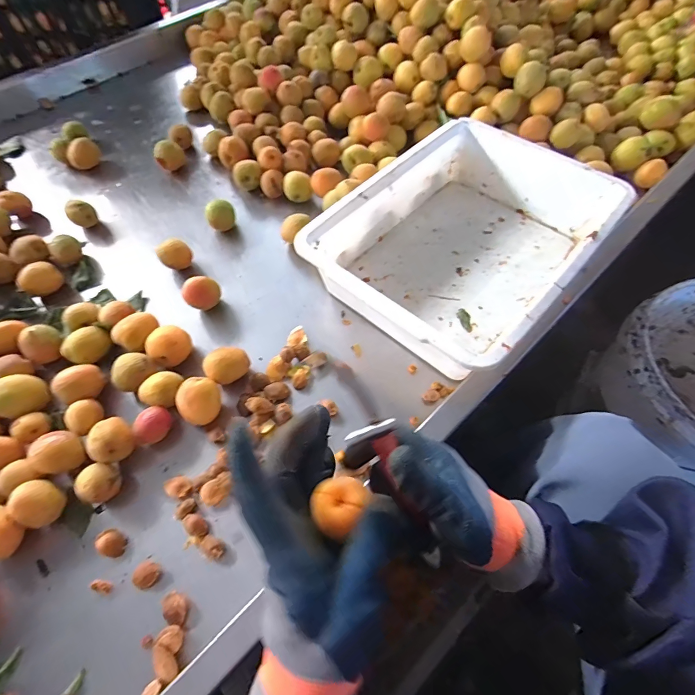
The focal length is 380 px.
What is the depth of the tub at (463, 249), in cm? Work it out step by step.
Edge pixels: (552, 150), (396, 342)
Actual size: about 32.9 cm
Size in the image = sqrt((552 - 396)^2 + (342 - 150)^2) = 247 px
Distance from the camera = focal length * actual size / size in the image = 380 * 32.9 / 247 = 50.6 cm
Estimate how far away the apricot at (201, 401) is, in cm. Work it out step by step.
Edge pixels: (199, 376), (199, 426)
Actual size: about 5.6 cm
Size in the image = 426 - 376 = 50 px
Distance from the camera = focal length * actual size / size in the image = 380 * 5.6 / 50 = 42.6 cm
